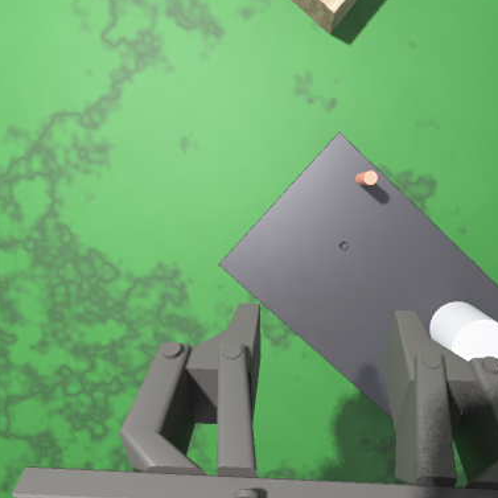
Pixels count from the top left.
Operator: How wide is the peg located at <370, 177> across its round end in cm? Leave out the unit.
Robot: 0.7
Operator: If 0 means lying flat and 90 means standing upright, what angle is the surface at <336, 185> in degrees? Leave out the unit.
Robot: 0
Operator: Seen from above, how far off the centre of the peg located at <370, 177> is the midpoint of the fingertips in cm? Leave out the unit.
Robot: 5.9
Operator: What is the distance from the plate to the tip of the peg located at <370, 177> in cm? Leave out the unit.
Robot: 3.2
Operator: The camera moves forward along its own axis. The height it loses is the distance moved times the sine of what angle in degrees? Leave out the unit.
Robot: 80
